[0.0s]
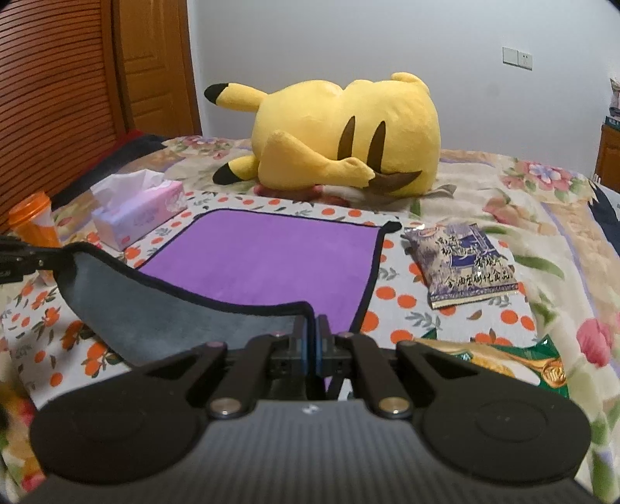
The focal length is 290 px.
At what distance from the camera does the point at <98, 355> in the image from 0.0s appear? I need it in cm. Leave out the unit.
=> 21.7
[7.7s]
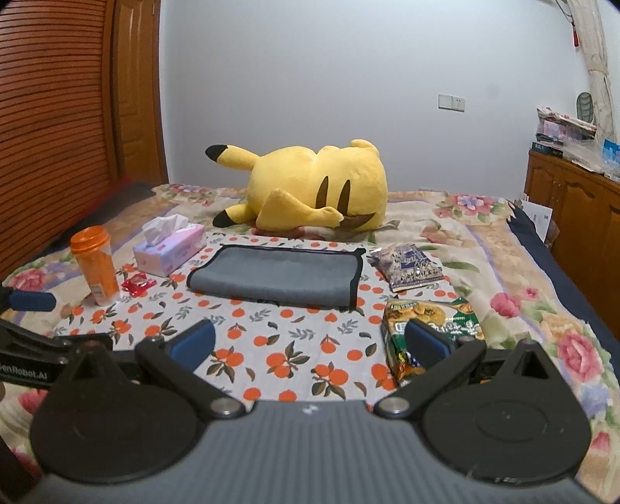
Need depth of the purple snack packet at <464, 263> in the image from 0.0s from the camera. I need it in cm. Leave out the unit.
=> 27.5
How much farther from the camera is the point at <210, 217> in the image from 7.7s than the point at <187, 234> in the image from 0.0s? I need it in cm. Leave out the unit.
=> 48.7
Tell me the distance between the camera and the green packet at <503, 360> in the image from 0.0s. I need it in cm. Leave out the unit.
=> 16.0
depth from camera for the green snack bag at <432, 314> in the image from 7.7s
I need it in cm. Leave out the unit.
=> 36.7
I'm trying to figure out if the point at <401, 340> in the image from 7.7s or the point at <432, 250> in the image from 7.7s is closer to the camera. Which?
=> point at <401, 340> in the image from 7.7s
